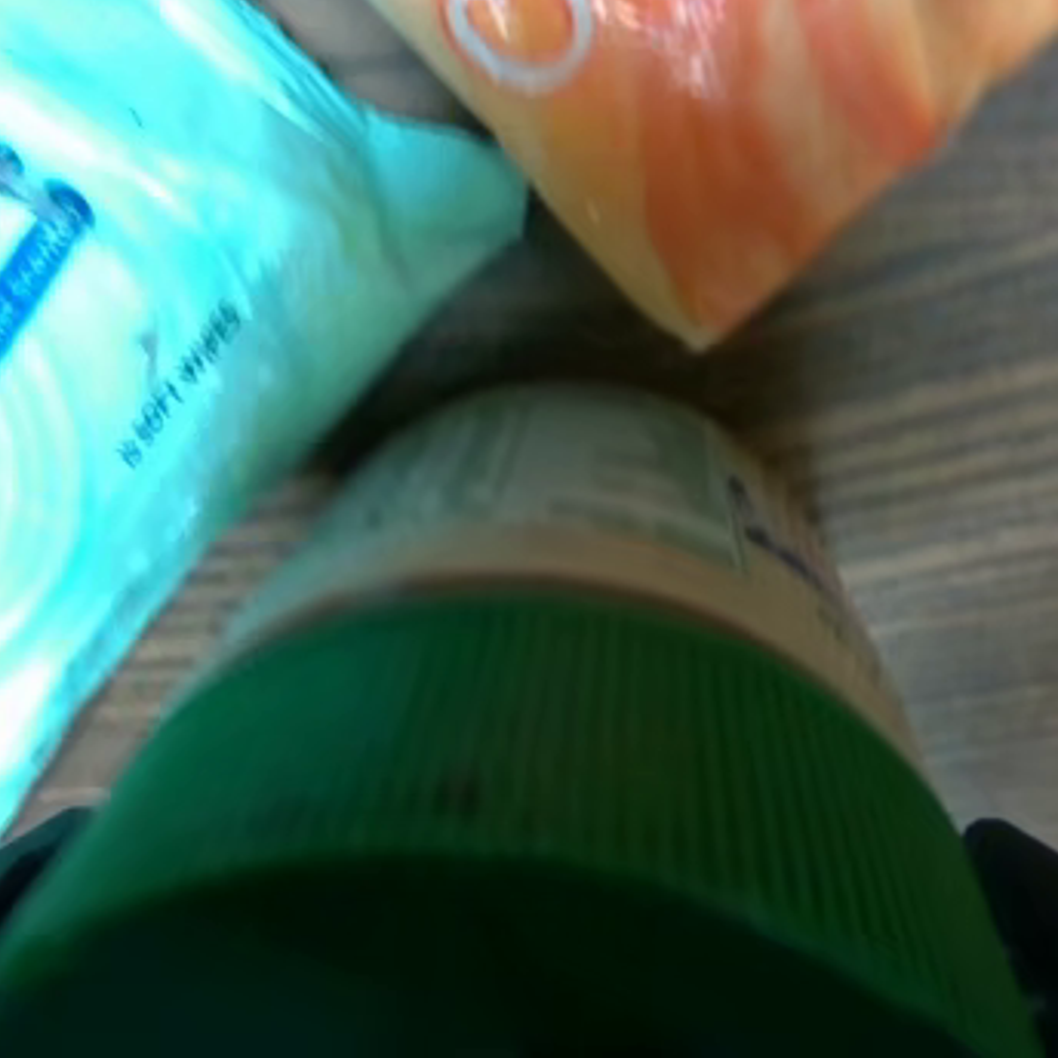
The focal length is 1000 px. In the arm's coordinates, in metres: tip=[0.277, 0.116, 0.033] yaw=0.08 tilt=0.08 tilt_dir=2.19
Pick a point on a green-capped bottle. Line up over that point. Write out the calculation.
Green-capped bottle: pixel (496, 847)
Spot straight below the gripper: (559, 647)
Error right in the image ≈ -0.001 m
Error up in the image ≈ 0.029 m (measured in the arm's xy plane; from this camera angle, the point appears below the landing spot)
Image right, in the arm's axes = (cos(yaw), sin(yaw)) = (cos(0.08), sin(0.08)) = (0.997, 0.080)
Image up, in the arm's axes = (-sin(yaw), cos(yaw)) = (-0.080, 0.997)
Move = error right × image right + error up × image up = -0.001 × (0.997, 0.080) + 0.029 × (-0.080, 0.997) = (-0.003, 0.029) m
Goal = tip + move = (0.277, 0.116) + (-0.003, 0.029) = (0.274, 0.145) m
Distance to move = √((-0.003)² + 0.029²) = 0.029 m
Lined up to begin with (within 0.02 m)? 0.029 ≥ 0.02, so no
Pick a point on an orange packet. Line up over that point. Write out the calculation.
Orange packet: pixel (739, 78)
Spot straight below the gripper: (559, 647)
Error right in the image ≈ 0.016 m
Error up in the image ≈ 0.070 m
Image right, in the arm's axes = (cos(yaw), sin(yaw)) = (cos(0.08), sin(0.08)) = (0.997, 0.080)
Image up, in the arm's axes = (-sin(yaw), cos(yaw)) = (-0.080, 0.997)
Move = error right × image right + error up × image up = 0.016 × (0.997, 0.080) + 0.070 × (-0.080, 0.997) = (0.010, 0.071) m
Goal = tip + move = (0.277, 0.116) + (0.010, 0.071) = (0.287, 0.187) m
Distance to move = √(0.010² + 0.071²) = 0.072 m
Lined up to begin with (within 0.02 m)? 0.072 ≥ 0.02, so no
